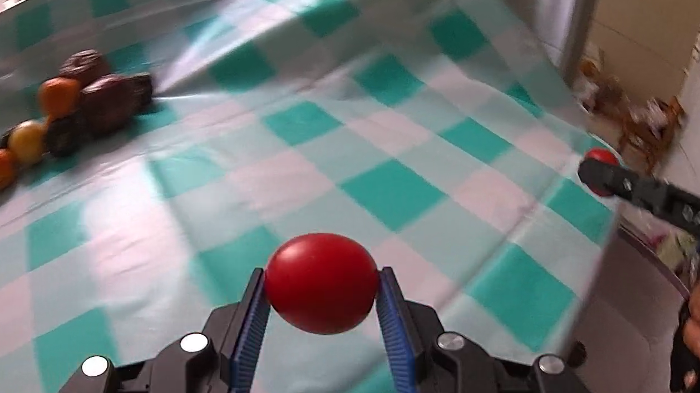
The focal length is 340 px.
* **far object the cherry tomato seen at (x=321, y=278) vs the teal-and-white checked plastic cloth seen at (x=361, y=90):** teal-and-white checked plastic cloth
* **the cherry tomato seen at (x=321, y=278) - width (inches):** 1.4
